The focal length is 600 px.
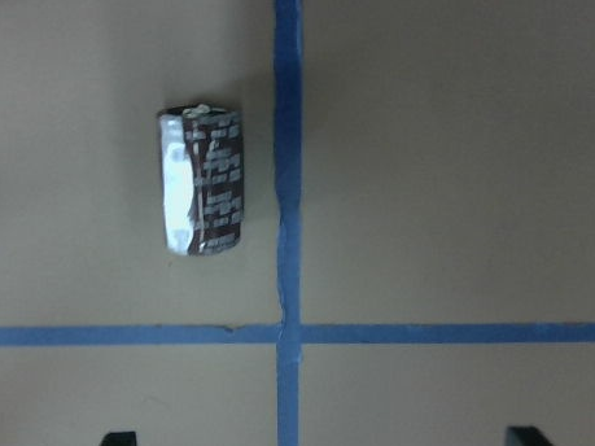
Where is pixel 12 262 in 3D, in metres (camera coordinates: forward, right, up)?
(0.260, -0.126, -0.017)

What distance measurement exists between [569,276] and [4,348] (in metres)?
0.26

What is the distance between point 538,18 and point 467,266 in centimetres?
10.3

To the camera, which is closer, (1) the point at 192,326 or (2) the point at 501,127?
(2) the point at 501,127

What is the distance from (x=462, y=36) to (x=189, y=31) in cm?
10.4

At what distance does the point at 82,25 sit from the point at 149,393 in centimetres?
16.7

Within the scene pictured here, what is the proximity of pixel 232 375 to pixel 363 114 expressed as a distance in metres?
0.13

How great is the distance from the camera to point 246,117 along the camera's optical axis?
0.24 metres

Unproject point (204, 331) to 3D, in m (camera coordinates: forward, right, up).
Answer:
(0.272, -0.043, -0.049)

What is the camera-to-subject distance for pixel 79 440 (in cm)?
29.2

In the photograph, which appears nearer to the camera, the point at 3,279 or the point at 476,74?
the point at 476,74

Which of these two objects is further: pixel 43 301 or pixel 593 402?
pixel 593 402

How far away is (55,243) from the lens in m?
0.26

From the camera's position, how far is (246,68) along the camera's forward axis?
0.23m

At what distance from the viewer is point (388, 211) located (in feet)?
0.83

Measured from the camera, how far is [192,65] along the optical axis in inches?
9.16

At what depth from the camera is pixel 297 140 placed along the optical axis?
243 mm

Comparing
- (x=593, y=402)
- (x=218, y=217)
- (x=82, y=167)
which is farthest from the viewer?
(x=593, y=402)

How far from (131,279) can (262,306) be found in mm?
59

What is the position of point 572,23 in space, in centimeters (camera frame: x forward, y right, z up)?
(23.0, 10.3, 7.5)

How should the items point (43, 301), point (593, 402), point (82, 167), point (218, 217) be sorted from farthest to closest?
point (593, 402) > point (43, 301) > point (82, 167) > point (218, 217)

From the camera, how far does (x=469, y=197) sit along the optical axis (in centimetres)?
25.3

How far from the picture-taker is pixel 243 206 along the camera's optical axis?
0.781ft
